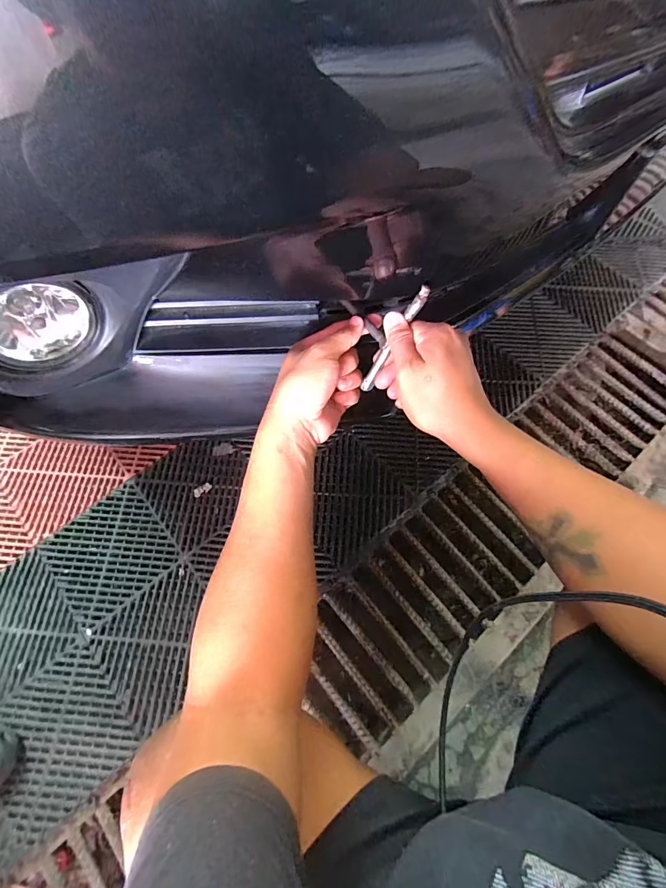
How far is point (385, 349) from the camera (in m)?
0.374
